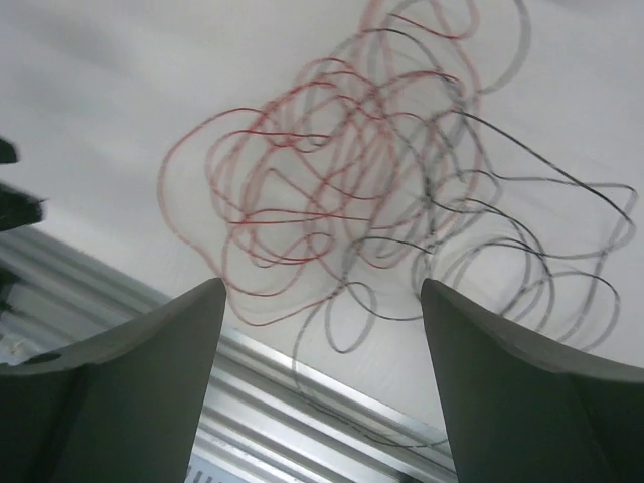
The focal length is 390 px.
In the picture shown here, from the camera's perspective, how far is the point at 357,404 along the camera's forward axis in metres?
0.355

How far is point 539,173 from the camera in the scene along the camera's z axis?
0.328 metres

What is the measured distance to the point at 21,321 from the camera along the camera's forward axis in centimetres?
37.2

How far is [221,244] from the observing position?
1.158 feet

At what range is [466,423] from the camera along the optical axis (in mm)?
104

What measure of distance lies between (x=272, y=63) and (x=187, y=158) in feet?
0.365

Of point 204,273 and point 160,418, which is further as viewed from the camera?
point 204,273

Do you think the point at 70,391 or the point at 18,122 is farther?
the point at 18,122

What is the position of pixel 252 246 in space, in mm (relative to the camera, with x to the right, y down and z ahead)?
(-66, 3, 351)

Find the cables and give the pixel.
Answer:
(352,191)

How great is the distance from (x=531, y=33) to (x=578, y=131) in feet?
0.295

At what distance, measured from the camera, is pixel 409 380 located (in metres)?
0.349

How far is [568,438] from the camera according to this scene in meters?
0.061

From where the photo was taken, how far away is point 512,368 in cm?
7.8

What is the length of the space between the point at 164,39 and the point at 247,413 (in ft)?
1.134

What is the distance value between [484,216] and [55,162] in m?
0.389

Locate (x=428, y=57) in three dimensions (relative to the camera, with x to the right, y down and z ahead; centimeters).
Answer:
(8.6, -15.6, 33.0)

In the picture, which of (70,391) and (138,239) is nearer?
(70,391)
